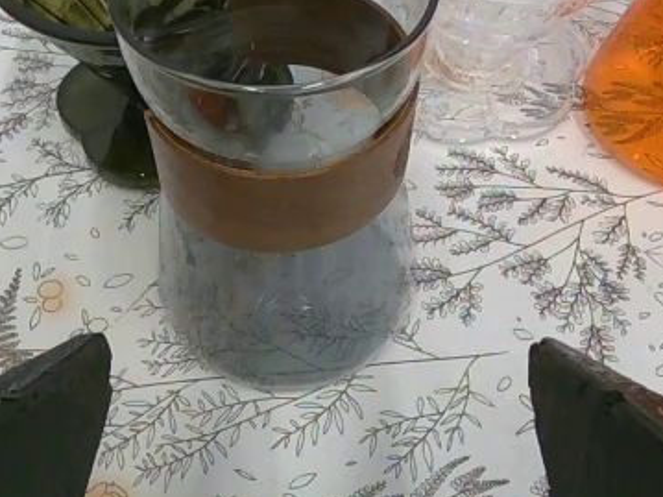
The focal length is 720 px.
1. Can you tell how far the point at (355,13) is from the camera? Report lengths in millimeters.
183 mm.
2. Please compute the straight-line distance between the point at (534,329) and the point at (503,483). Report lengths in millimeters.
57 mm.
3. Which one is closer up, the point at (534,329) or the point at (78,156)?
The point at (534,329).
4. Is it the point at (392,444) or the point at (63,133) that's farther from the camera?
The point at (63,133).
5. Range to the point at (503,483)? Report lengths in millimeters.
225 mm.
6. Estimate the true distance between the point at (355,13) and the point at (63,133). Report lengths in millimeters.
166 mm.
